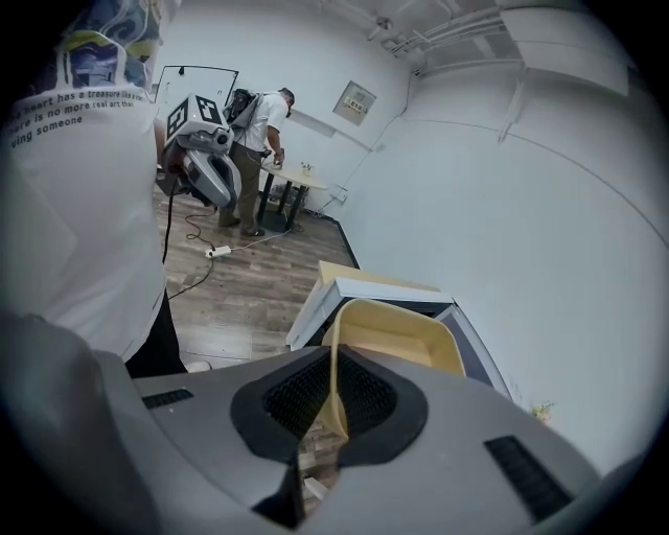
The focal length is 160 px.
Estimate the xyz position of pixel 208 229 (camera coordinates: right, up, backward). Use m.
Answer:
(-1.328, 0.392, -1.367)

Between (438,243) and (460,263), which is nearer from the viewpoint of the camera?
(460,263)

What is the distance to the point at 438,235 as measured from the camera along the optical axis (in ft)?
3.909

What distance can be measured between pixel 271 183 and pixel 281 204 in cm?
51.3

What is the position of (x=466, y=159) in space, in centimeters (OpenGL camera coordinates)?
(114.1, 93.6, -97.2)

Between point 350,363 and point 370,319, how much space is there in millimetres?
65

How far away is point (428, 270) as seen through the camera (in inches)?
48.43

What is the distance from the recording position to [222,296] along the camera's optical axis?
1028mm

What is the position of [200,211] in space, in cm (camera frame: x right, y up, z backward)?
(-158.9, 64.9, -146.1)

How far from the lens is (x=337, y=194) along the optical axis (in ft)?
8.580

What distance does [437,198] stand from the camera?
122.6 cm

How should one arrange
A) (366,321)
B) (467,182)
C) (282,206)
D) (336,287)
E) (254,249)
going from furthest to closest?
1. (282,206)
2. (254,249)
3. (467,182)
4. (336,287)
5. (366,321)

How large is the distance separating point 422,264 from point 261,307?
1.392 metres

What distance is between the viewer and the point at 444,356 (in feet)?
0.493

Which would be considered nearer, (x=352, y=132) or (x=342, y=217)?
(x=352, y=132)

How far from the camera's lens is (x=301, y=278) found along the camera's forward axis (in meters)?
1.572

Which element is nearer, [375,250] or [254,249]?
[254,249]

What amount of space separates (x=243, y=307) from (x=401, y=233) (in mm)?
1609

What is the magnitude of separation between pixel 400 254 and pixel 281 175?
141.5 centimetres

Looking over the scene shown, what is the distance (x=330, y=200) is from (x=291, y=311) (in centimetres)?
212.5

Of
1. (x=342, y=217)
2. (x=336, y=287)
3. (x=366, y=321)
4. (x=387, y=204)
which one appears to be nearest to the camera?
(x=366, y=321)

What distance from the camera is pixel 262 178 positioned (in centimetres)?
218.0

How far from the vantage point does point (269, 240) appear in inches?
67.54
